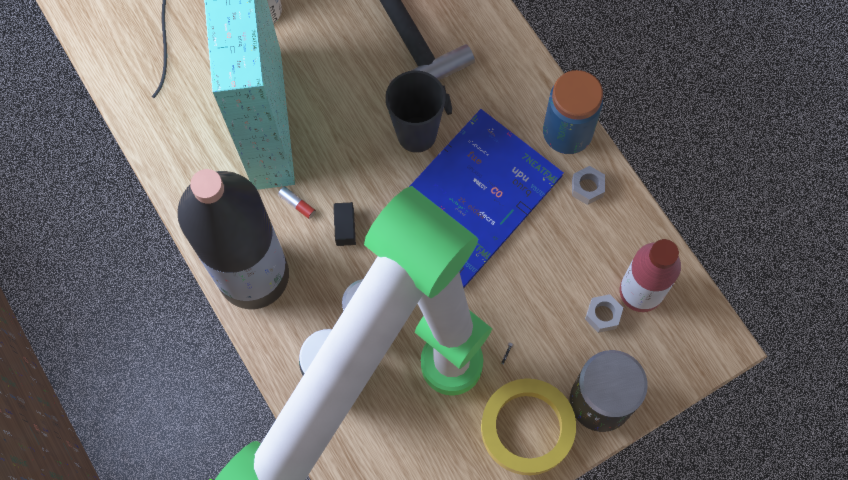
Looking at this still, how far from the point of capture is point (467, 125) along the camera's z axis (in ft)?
4.892

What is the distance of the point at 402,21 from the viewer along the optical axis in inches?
59.91

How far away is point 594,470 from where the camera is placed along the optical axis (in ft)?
6.520

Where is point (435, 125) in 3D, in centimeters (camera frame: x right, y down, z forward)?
(1.4, -13.7, 141.7)

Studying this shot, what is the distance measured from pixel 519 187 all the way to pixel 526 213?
0.115ft

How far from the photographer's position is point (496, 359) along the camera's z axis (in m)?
1.408

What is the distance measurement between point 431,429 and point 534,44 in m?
0.517

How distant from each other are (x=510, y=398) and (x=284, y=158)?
1.266 feet

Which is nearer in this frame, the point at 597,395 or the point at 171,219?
the point at 597,395

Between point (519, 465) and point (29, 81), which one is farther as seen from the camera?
point (29, 81)

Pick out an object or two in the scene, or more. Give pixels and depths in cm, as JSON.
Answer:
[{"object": "block", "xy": [344, 224], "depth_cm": 143.5}]

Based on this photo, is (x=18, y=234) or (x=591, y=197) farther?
(x=18, y=234)

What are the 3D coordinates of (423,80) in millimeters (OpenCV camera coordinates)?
(-1, -191, 1419)

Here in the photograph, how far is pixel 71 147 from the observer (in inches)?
85.85

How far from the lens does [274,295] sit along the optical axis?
1.415 m

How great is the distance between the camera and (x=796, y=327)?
206.0 centimetres

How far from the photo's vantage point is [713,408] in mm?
2018

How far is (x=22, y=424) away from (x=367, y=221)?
61.7 centimetres
